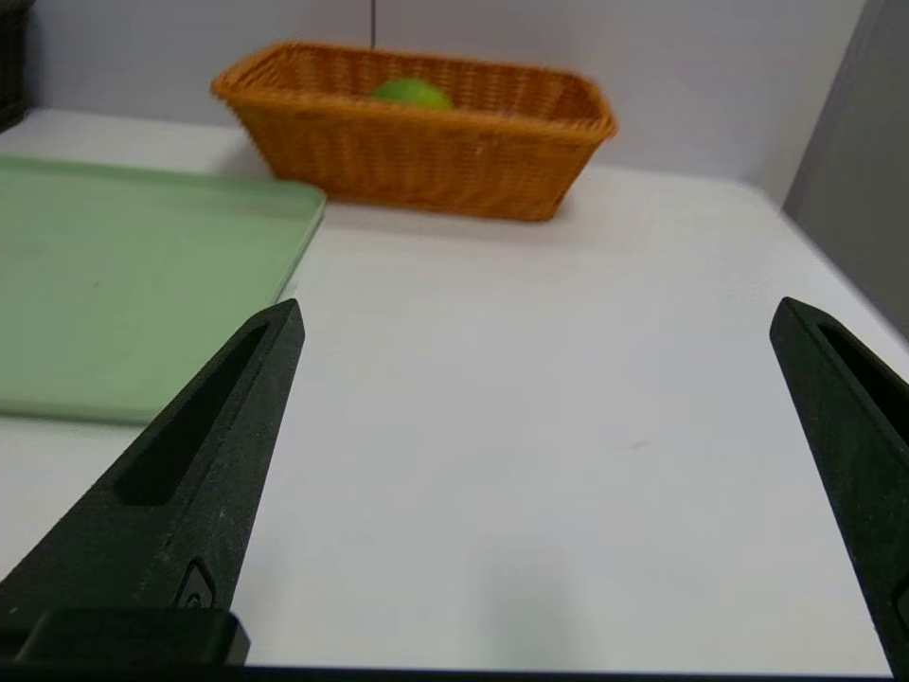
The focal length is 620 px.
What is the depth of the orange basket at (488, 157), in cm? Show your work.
Physical span ≈ 25.2 cm
Edges: (234, 111), (593, 151)
Apparent span = √((593 - 234)² + (151 - 111)²) = 361 px
Distance from the camera = focal length × physical span / apparent span = 620 × 25.2 / 361 = 43.3 cm
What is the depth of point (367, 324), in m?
0.35
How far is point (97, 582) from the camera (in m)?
0.06
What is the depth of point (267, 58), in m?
0.51
